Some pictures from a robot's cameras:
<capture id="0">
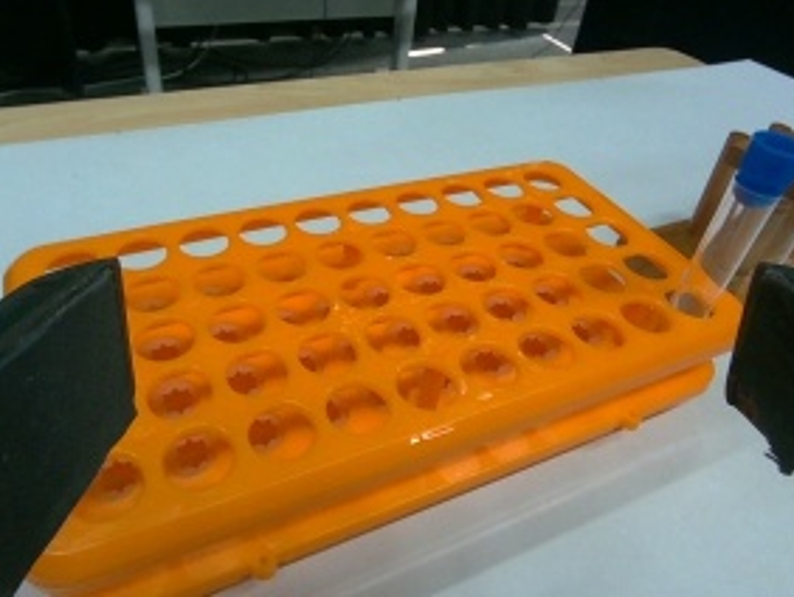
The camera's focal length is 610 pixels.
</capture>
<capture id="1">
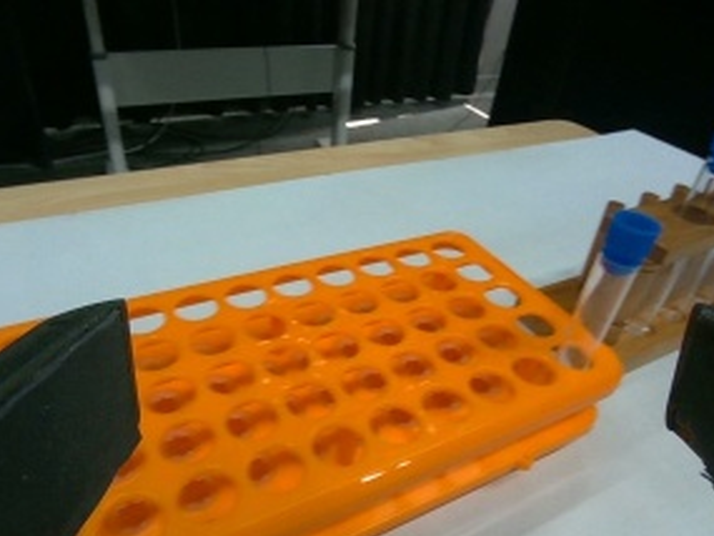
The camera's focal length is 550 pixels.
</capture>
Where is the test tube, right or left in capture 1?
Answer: right
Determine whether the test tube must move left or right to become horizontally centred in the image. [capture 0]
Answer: left
